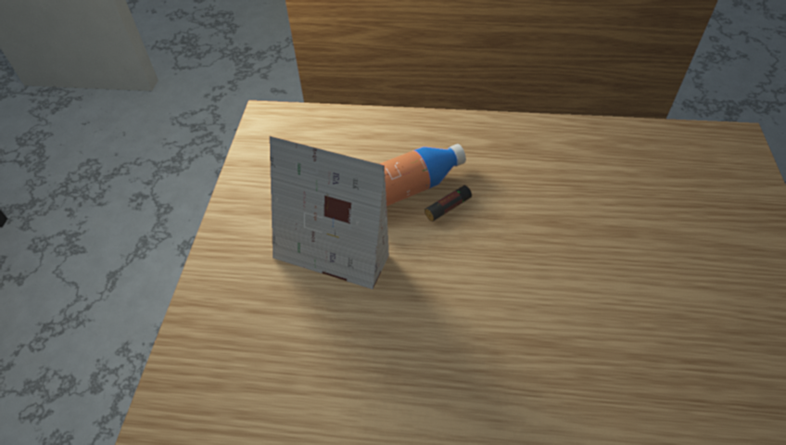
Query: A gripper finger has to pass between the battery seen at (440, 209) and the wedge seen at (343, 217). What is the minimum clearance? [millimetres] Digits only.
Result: 79
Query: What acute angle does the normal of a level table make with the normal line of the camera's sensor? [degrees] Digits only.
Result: 39
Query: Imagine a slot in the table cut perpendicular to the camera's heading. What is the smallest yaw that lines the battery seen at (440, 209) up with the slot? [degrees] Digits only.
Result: 37
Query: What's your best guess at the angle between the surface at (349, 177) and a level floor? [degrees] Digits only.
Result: 71
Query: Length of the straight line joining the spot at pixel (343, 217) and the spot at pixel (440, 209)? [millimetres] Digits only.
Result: 159
